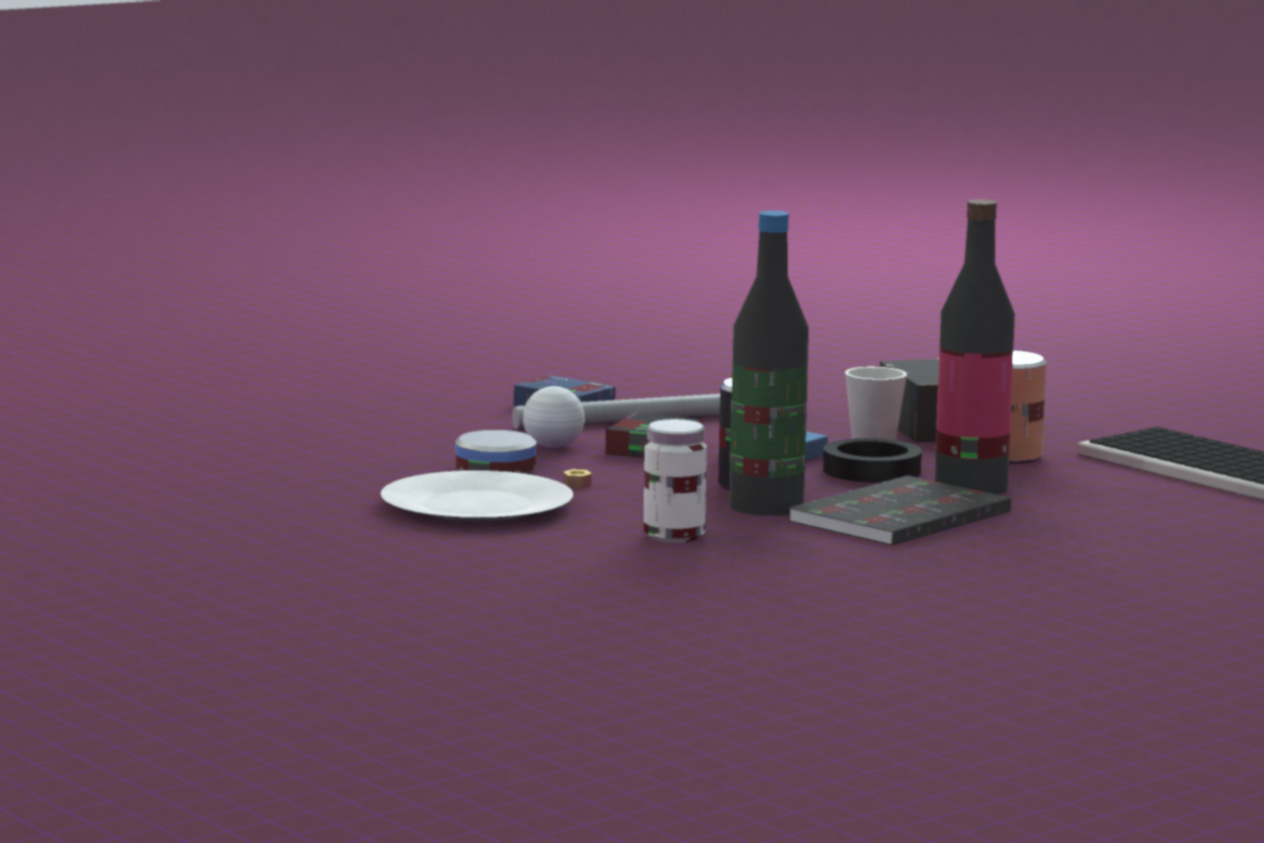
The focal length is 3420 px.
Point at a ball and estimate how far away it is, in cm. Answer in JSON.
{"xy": [553, 417], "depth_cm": 366.9}
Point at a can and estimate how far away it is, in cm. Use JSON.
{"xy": [496, 451], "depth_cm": 355.2}
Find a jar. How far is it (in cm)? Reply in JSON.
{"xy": [674, 481], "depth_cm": 330.0}
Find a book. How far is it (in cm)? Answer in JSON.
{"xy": [900, 509], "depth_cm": 340.3}
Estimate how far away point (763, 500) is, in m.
3.43
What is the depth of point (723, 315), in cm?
446.5
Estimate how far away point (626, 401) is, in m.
3.83
